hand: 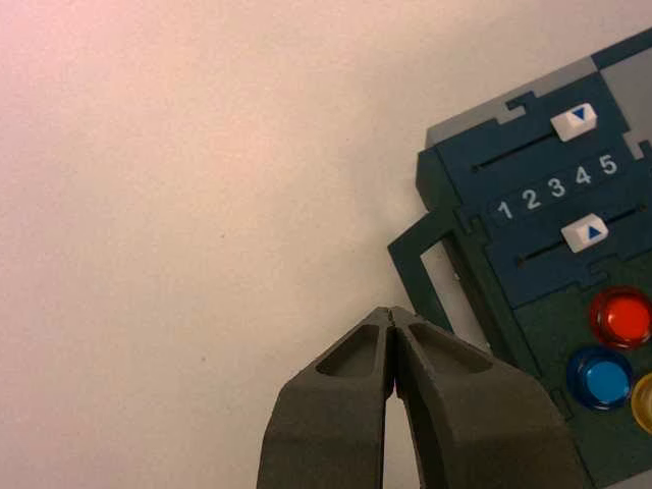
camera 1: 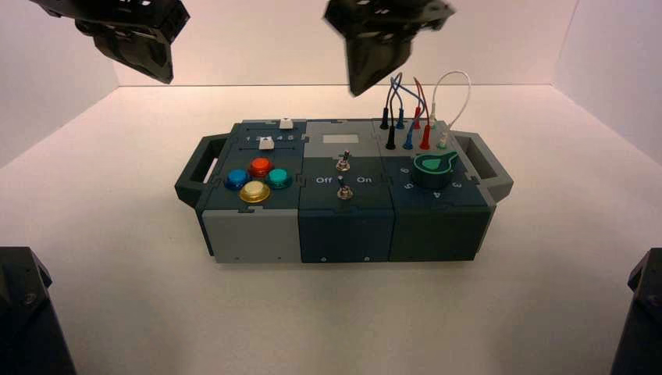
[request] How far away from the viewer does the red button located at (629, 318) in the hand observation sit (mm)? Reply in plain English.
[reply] About 207 millimetres from the camera.
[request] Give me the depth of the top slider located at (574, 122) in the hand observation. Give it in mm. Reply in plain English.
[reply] About 215 millimetres from the camera.
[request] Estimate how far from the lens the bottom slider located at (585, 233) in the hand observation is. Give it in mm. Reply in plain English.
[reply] Looks like 209 millimetres.
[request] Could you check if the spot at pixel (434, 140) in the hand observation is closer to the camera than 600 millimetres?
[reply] Yes
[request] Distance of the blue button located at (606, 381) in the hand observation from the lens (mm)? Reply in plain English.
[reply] Close to 207 millimetres.
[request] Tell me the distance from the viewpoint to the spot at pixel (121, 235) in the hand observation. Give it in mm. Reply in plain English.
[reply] Depth: 363 millimetres.
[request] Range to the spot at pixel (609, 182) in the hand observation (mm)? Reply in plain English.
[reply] Around 223 millimetres.
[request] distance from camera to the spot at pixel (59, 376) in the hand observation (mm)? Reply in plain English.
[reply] About 360 millimetres.
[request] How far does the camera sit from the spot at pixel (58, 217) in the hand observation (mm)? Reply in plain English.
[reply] 374 millimetres, roughly.
